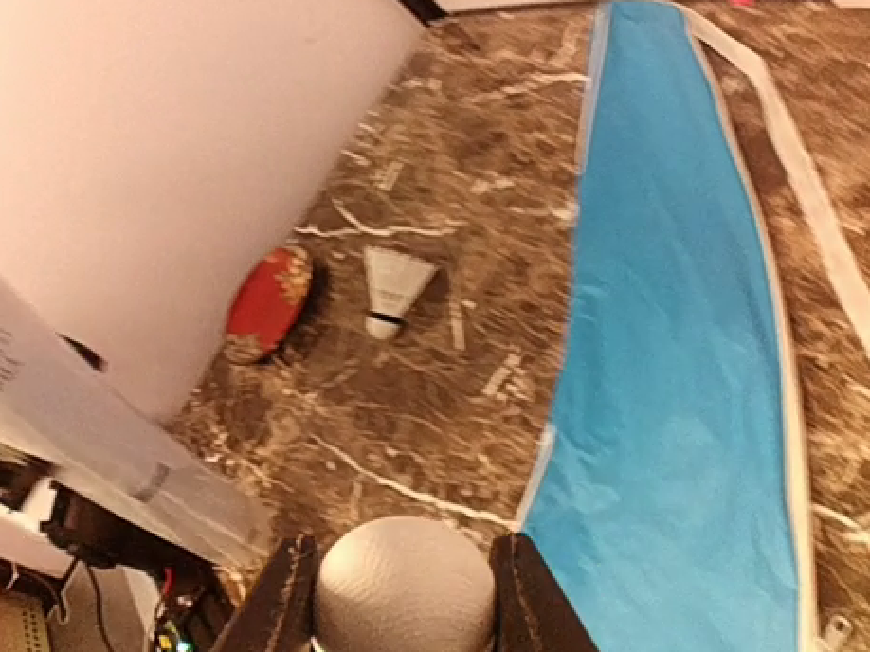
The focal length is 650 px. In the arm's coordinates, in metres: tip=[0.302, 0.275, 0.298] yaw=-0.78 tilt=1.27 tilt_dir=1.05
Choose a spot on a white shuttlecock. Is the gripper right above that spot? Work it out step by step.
White shuttlecock: pixel (404, 592)
Spot straight below the gripper: (404, 564)
Offset right in the picture ≈ 0.008 m
Offset up in the picture ≈ -0.006 m
Picture right, in the arm's axes = (cos(yaw), sin(yaw)) = (cos(-0.78), sin(-0.78)) = (0.711, -0.703)
Picture up, in the arm's axes = (-sin(yaw), cos(yaw)) = (0.703, 0.711)
Move = offset right · picture right + offset up · picture up = 0.008 · (0.711, -0.703) + (-0.006) · (0.703, 0.711) = (0.001, -0.010) m
Target = tip + move = (0.302, 0.275) + (0.001, -0.010) = (0.303, 0.265) m
Distance to move = √(0.001² + (-0.010)²) = 0.010 m
Lined up (within 0.02 m)? 0.010 < 0.02, so yes
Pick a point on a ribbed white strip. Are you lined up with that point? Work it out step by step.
Ribbed white strip: pixel (855, 294)
Spot straight below the gripper: (404, 564)
Offset right in the picture ≈ 0.105 m
Offset up in the picture ≈ 0.164 m
Picture right, in the arm's axes = (cos(yaw), sin(yaw)) = (cos(-0.78), sin(-0.78)) = (0.711, -0.703)
Picture up, in the arm's axes = (-sin(yaw), cos(yaw)) = (0.703, 0.711)
Move = offset right · picture right + offset up · picture up = 0.105 · (0.711, -0.703) + 0.164 · (0.703, 0.711) = (0.190, 0.043) m
Target = tip + move = (0.302, 0.275) + (0.190, 0.043) = (0.492, 0.318) m
Distance to move = √(0.190² + 0.043²) = 0.195 m
Lined up (within 0.02 m)? 0.195 ≥ 0.02, so no
